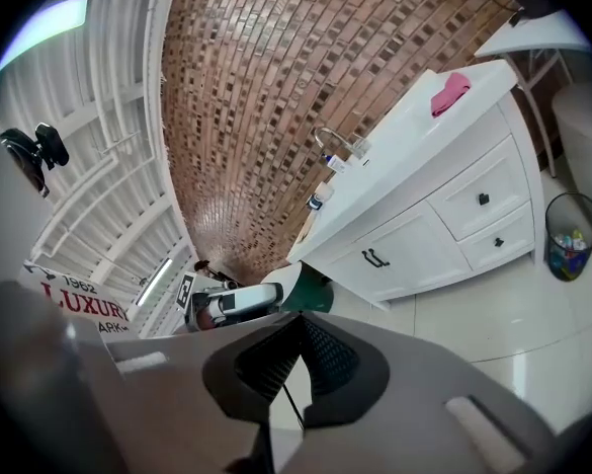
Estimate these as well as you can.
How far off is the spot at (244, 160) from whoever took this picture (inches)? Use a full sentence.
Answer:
The range from the camera to the spot at (244, 160) is 43.5 inches.
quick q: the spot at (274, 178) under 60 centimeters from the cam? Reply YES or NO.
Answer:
NO
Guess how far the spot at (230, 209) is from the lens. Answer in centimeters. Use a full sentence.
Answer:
The depth of the spot at (230, 209) is 169.8 centimeters.
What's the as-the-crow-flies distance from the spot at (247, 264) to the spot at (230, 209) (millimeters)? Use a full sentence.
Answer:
The direct distance between the spot at (247, 264) and the spot at (230, 209) works out to 1517 millimeters.
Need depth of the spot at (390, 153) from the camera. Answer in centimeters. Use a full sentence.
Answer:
Seen from the camera, the spot at (390, 153) lies at a depth of 48.6 centimeters.
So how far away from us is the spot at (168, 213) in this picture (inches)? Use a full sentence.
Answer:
In this image, the depth of the spot at (168, 213) is roughly 114.4 inches.
